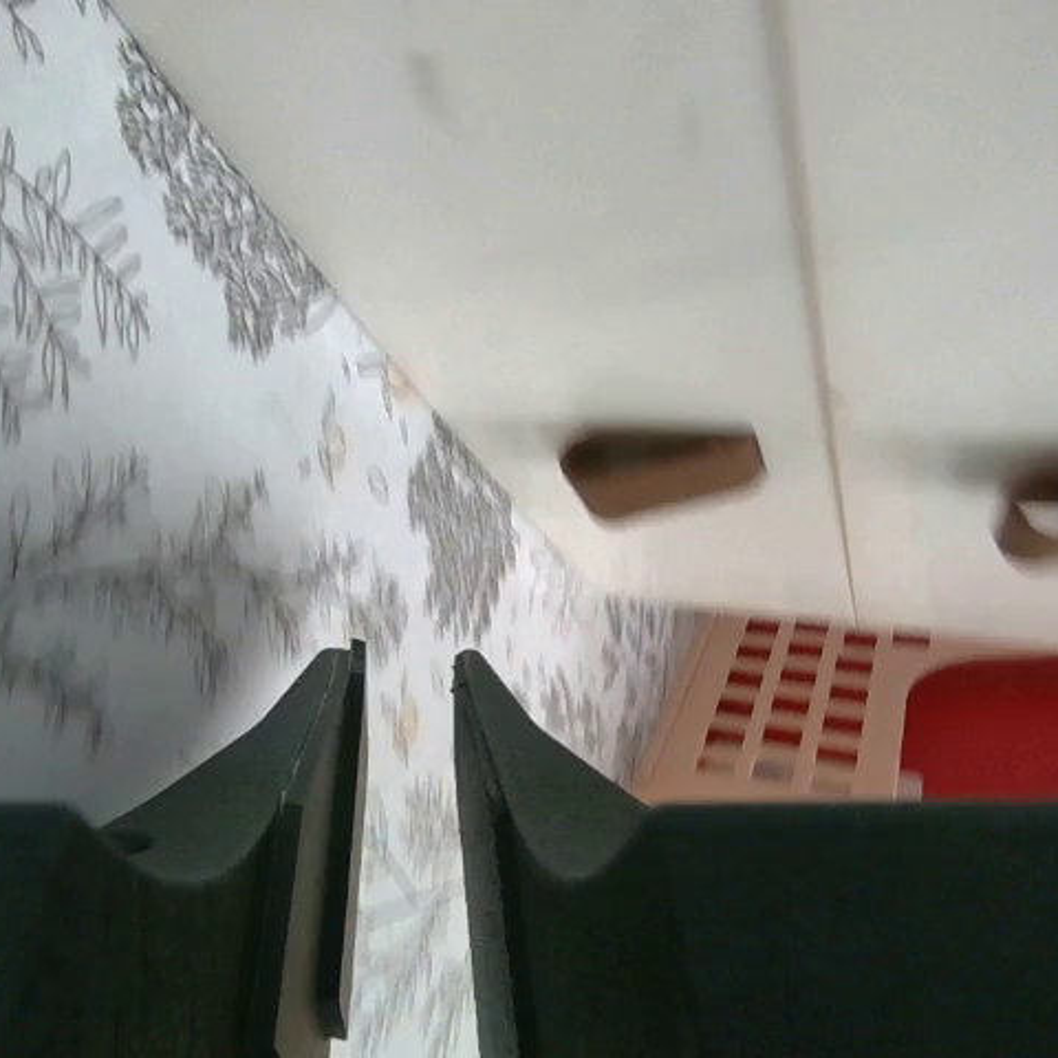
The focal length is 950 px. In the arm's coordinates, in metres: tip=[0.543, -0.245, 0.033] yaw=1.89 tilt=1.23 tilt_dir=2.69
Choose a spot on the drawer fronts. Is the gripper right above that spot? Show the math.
Drawer fronts: pixel (580, 221)
Spot straight below the gripper: (295, 644)
Error right in the image ≈ 0.000 m
Error up in the image ≈ 0.064 m
Image right, in the arm's axes = (cos(yaw), sin(yaw)) = (cos(1.89), sin(1.89)) = (-0.314, 0.949)
Image up, in the arm's axes = (-sin(yaw), cos(yaw)) = (-0.949, -0.314)
Move = error right × image right + error up × image up = 0.000 × (-0.314, 0.949) + 0.064 × (-0.949, -0.314) = (-0.061, -0.020) m
Target = tip + move = (0.543, -0.245) + (-0.061, -0.020) = (0.482, -0.265) m
Length of the move = √((-0.061)² + (-0.020)²) = 0.064 m
Lined up (within 0.02 m)? 0.064 ≥ 0.02, so no
